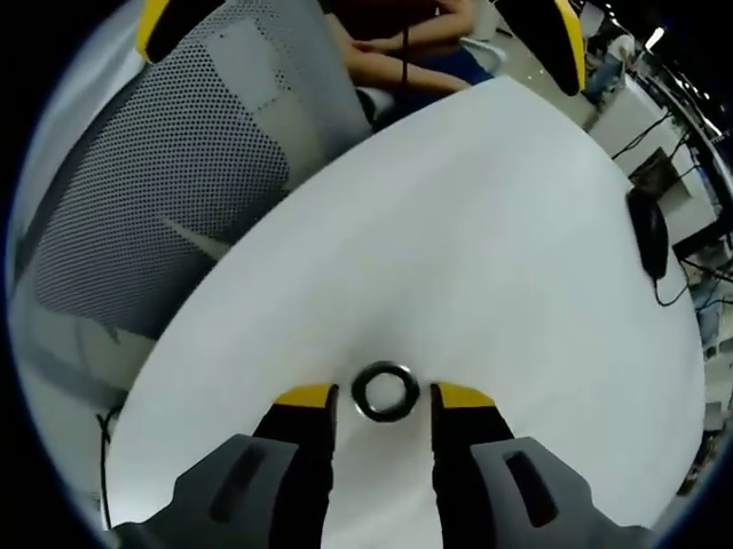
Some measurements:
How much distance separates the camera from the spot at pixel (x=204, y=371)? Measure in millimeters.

129 mm

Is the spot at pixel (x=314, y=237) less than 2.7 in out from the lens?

no

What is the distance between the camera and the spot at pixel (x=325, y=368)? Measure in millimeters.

129 mm

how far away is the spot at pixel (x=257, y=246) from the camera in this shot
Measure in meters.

0.151 m

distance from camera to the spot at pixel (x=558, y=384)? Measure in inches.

4.6 in

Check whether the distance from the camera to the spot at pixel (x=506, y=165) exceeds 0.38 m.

no

